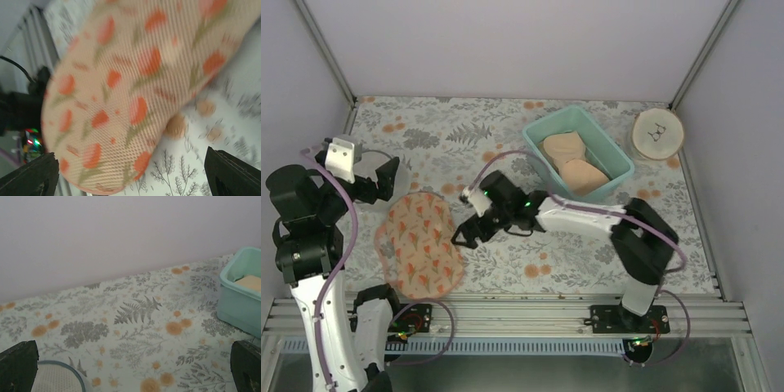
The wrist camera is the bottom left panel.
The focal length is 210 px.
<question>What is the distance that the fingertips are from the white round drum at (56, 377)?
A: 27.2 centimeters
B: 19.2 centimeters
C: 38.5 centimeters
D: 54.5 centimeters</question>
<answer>A: 27.2 centimeters</answer>
